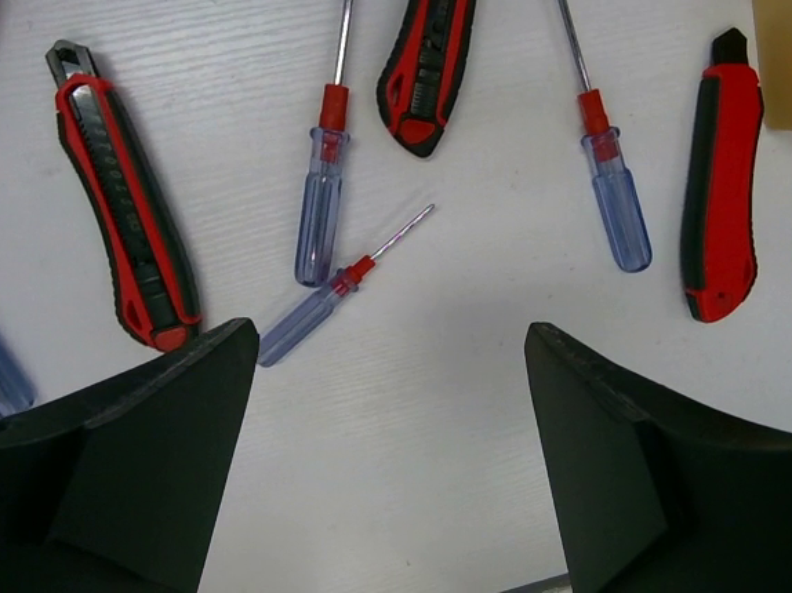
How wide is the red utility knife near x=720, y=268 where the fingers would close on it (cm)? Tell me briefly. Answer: Around 3.3 centimeters across.
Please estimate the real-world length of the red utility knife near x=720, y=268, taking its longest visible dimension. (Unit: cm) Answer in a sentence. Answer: It's 16.0 centimeters long.
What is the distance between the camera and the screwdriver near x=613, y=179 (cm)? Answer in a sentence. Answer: The camera is 28.7 centimeters from the screwdriver near x=613, y=179.
